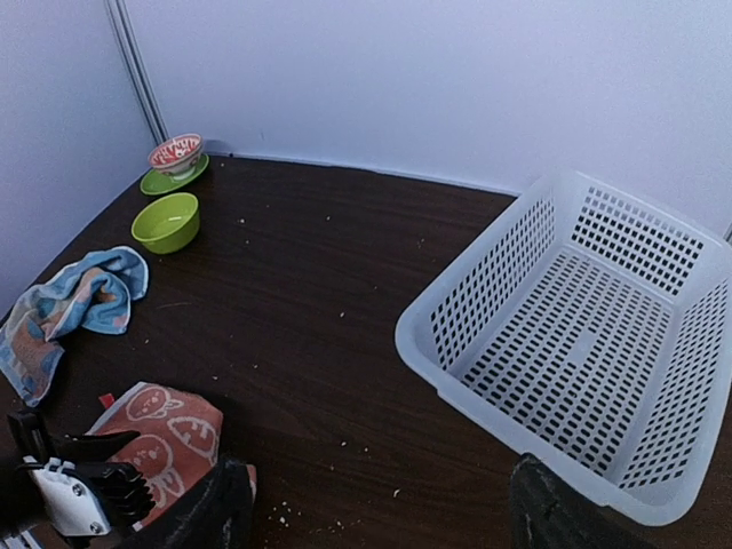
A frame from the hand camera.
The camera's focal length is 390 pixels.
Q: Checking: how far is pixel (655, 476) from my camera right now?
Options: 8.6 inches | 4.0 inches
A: 8.6 inches
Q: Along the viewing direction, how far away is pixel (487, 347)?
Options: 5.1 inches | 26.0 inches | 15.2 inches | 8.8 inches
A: 15.2 inches
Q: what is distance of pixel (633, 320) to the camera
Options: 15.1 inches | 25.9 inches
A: 15.1 inches
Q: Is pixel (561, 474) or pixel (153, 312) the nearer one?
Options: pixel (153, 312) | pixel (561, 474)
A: pixel (561, 474)
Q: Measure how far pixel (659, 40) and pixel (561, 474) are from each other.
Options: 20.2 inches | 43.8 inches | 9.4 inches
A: 20.2 inches
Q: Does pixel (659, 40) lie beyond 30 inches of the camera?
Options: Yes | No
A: No
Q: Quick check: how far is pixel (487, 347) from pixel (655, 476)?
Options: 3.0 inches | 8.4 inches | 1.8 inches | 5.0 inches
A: 8.4 inches
